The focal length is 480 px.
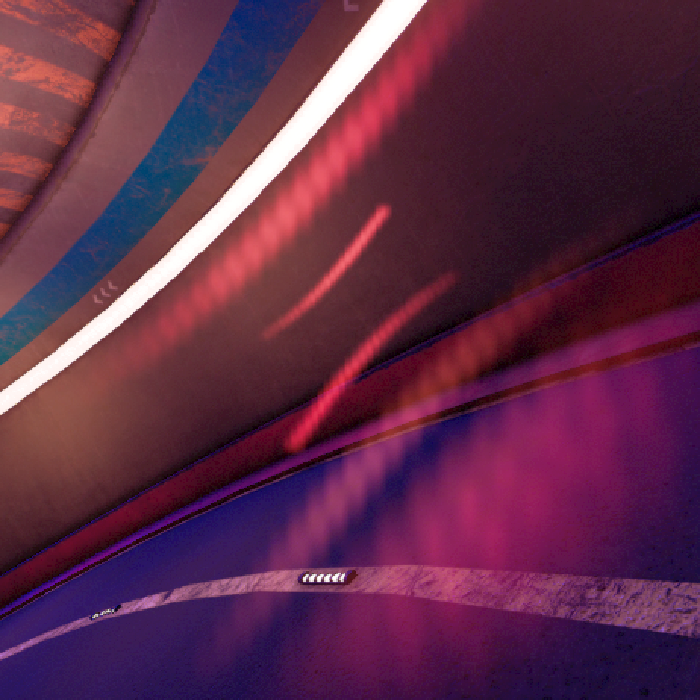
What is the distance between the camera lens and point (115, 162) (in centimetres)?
1403

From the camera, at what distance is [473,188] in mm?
10691

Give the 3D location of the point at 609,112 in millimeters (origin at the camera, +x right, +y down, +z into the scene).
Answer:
(4635, -4251, 8362)

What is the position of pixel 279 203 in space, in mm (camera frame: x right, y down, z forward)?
(-2118, -4436, 14225)

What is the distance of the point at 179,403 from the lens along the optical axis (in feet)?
63.8

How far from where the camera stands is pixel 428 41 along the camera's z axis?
9.83 metres

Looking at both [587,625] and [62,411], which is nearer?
[587,625]

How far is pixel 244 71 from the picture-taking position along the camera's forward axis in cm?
1194

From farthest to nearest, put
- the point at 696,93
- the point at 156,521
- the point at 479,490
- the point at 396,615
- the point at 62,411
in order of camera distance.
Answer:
the point at 62,411 > the point at 156,521 > the point at 696,93 > the point at 479,490 > the point at 396,615

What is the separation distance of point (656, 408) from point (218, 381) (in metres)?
14.9

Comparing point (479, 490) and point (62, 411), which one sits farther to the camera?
point (62, 411)

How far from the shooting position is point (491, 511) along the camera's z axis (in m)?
6.16

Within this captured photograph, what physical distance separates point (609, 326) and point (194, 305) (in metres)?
13.6

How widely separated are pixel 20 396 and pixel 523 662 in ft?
81.7

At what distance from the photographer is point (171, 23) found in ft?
34.3

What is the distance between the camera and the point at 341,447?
13.4m

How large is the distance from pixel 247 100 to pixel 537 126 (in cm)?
762

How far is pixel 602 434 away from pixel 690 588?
9.42 feet

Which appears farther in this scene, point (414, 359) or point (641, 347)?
point (414, 359)

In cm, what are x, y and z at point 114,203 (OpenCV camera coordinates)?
(-778, -487, 1558)

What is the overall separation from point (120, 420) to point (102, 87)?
13.6 meters

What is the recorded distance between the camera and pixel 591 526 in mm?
4834

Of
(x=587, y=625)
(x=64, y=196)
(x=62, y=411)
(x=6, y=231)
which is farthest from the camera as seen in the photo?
(x=62, y=411)
